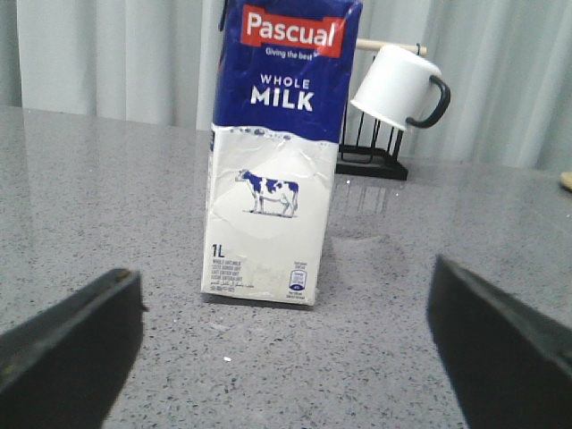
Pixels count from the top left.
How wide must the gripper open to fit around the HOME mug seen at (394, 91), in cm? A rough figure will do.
10 centimeters
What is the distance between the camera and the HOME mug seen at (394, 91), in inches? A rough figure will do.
21 inches
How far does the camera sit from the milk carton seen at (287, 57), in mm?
241 millimeters
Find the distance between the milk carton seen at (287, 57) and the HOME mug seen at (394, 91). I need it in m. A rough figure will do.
0.32 meters
